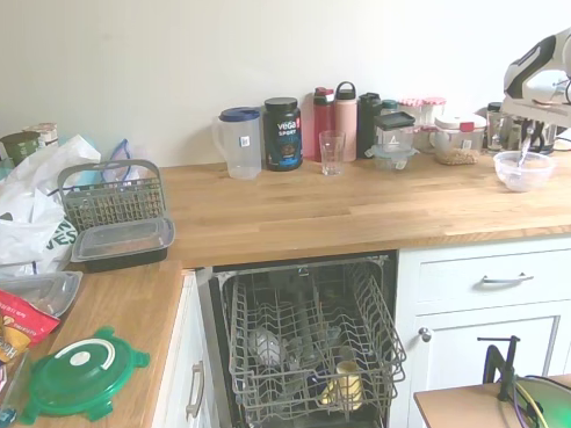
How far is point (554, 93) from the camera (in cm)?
110.6
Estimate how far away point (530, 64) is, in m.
1.025
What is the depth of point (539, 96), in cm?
112.4
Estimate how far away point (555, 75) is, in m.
1.095
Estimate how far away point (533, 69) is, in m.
1.017
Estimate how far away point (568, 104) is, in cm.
121.1
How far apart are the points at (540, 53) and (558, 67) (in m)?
0.048
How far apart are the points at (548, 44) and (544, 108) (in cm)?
36.0
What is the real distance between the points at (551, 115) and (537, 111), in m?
0.036
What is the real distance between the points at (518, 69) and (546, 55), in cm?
12.7
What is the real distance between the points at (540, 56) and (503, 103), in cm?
34.9
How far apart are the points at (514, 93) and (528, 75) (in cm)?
8.6
